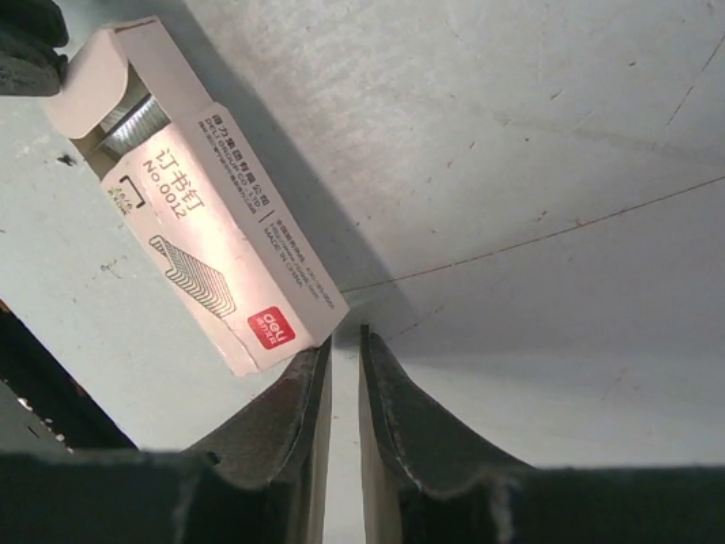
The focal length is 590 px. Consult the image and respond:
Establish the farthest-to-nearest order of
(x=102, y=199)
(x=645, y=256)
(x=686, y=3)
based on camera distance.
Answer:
(x=102, y=199)
(x=645, y=256)
(x=686, y=3)

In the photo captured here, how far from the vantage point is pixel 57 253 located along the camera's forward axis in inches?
6.67

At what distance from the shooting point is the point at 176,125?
0.111m

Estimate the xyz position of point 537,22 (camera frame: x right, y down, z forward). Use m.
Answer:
(0.029, -0.041, 0.097)

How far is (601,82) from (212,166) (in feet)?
0.238

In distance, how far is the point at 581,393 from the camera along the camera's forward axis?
0.138 m

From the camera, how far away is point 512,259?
0.406 feet

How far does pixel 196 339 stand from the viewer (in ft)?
0.563

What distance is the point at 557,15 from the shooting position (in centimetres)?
9.5

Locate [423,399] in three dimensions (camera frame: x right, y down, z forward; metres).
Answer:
(0.010, 0.021, 0.097)

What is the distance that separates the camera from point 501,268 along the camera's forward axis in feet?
0.413

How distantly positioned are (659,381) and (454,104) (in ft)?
0.250

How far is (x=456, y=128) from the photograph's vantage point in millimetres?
112

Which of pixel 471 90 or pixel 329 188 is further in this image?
pixel 329 188

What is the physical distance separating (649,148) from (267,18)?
7.3cm

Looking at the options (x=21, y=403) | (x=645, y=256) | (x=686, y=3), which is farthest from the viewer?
(x=21, y=403)

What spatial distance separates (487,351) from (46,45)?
11.3cm

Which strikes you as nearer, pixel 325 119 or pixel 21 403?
pixel 325 119

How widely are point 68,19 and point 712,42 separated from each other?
12.3 cm

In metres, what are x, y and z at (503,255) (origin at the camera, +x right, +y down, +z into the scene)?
(0.030, -0.004, 0.124)

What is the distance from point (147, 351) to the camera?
0.600 feet

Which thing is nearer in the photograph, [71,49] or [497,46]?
[497,46]
